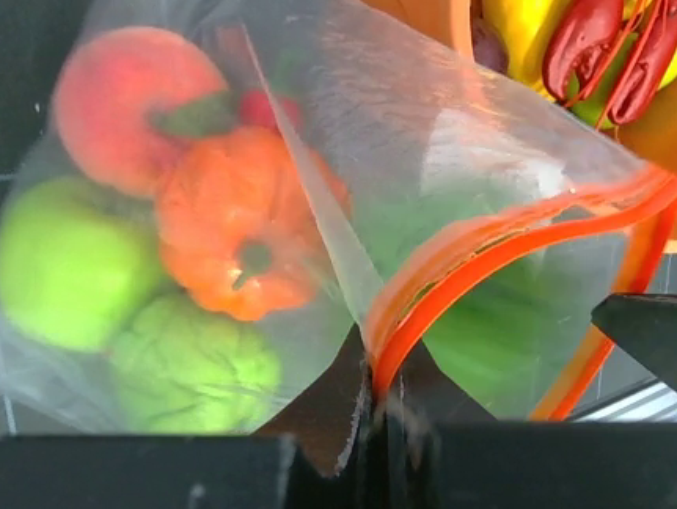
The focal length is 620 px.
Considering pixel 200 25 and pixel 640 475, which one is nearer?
pixel 640 475

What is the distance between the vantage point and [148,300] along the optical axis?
0.302 meters

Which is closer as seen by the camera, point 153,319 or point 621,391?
point 153,319

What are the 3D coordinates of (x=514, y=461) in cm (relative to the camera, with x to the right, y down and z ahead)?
(0.9, 1.1, 3.2)

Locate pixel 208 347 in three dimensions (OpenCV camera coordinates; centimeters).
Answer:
(-5.9, 4.3, 29.2)

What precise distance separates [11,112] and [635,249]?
305 millimetres

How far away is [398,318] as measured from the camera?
0.119 m

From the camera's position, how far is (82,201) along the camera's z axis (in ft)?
1.029

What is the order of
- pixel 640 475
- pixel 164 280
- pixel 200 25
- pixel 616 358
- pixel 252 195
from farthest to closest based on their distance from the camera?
pixel 616 358
pixel 200 25
pixel 164 280
pixel 252 195
pixel 640 475

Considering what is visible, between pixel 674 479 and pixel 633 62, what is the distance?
0.413m

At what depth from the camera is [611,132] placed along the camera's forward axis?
0.459 meters

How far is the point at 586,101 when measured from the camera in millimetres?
408

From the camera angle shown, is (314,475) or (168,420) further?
(168,420)

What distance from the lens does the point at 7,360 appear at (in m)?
0.354

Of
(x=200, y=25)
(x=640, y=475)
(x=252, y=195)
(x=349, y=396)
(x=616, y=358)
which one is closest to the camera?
(x=640, y=475)

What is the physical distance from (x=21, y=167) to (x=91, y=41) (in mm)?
75

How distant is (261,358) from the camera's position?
0.914ft

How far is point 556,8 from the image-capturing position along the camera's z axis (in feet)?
1.244

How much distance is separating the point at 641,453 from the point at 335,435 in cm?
5.1

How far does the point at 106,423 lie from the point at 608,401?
20.68 inches

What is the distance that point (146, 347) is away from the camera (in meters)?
0.306

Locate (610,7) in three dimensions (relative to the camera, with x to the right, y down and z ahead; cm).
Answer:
(16.9, -15.5, 36.7)

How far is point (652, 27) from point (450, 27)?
220 millimetres
